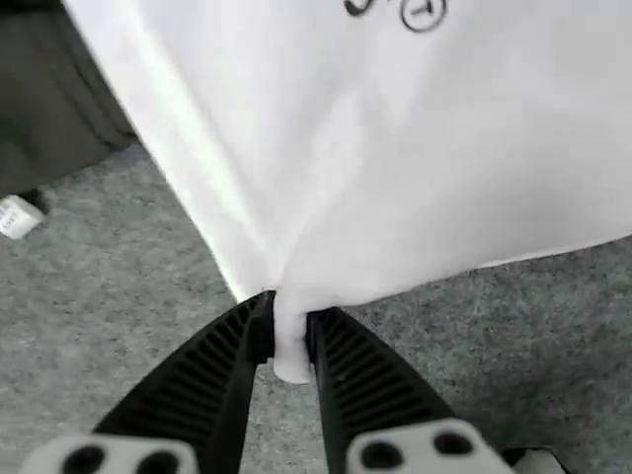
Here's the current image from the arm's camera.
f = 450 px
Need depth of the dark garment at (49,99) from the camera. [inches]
4.8 inches.
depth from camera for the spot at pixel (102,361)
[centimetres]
17.5 centimetres.
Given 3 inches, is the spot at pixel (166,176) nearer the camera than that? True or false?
False.
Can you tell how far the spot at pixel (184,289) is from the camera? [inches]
6.3 inches.
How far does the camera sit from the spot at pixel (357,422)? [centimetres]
8.4 centimetres.
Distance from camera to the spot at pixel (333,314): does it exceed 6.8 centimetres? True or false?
True.
